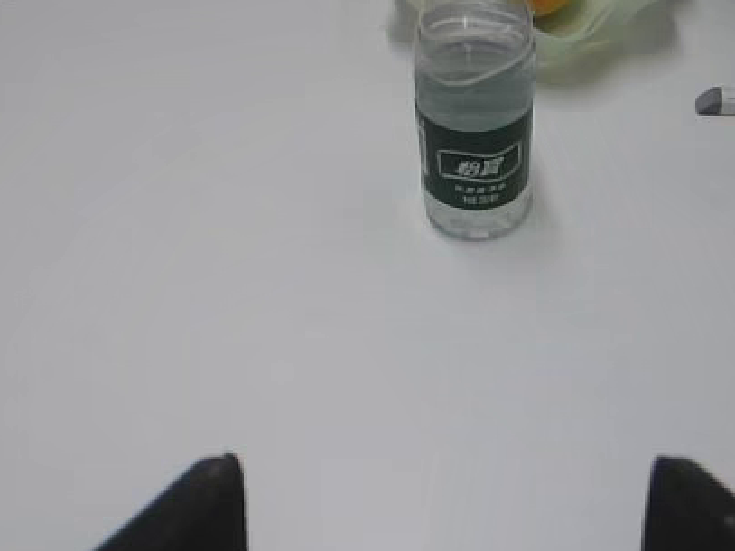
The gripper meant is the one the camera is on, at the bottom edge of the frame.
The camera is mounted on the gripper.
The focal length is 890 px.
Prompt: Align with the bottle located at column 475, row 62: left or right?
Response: Right, that's it.

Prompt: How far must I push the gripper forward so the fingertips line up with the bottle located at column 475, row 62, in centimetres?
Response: 31 centimetres or so.

